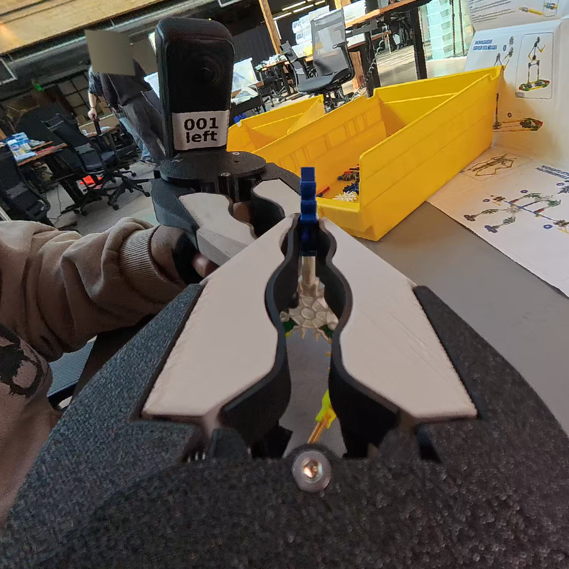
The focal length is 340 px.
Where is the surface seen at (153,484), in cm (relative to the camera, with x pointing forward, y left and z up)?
(5.5, 1.9, -2.9)

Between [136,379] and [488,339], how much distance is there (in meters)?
0.224

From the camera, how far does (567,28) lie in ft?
0.934

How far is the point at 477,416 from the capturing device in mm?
63

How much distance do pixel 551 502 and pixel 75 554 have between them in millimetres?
68

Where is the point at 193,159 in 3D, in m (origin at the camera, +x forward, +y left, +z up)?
(0.238, 0.063, 0.091)

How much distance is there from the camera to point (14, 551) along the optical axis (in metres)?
0.054

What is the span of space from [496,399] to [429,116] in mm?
353

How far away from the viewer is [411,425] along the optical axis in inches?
2.50

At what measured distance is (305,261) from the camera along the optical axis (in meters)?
0.138

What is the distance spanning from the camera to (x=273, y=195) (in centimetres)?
20.7

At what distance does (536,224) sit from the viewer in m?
0.288

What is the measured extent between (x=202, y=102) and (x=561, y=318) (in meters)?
0.278

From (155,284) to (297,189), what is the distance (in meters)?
0.203

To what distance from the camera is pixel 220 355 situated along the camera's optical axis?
7.9 centimetres

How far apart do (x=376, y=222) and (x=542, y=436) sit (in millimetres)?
305

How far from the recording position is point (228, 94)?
0.724ft

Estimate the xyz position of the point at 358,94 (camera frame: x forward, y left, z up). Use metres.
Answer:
(4.116, -0.976, 2.513)
